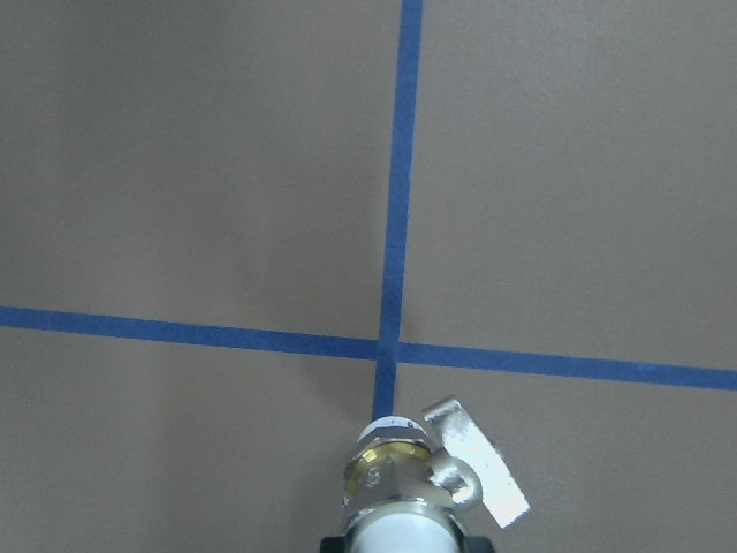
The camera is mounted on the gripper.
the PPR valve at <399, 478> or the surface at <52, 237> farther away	The surface at <52, 237>
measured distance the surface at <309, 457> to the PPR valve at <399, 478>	101 mm
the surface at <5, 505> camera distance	267 mm
